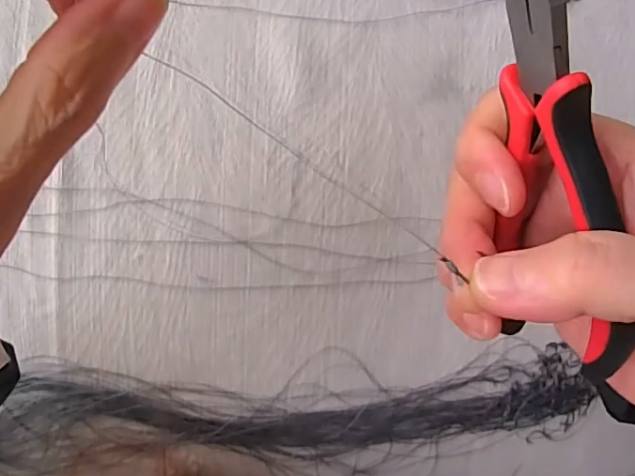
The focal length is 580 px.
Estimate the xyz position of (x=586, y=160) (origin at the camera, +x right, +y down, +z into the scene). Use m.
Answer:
(0.063, -0.018, 0.123)

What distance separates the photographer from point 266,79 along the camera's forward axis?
10.21 inches

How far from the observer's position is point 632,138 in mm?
135

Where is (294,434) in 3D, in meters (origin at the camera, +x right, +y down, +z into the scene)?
(-0.012, 0.099, 0.278)

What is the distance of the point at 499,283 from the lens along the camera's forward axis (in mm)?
128

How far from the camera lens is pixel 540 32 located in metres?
0.115

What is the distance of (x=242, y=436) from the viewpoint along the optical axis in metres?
0.274

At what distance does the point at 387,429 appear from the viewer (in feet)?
0.943

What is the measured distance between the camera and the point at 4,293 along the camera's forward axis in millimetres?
250

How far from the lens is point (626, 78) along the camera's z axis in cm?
29.2

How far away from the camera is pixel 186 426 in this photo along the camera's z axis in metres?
0.270

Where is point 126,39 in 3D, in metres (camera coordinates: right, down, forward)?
(-0.034, -0.035, 0.094)
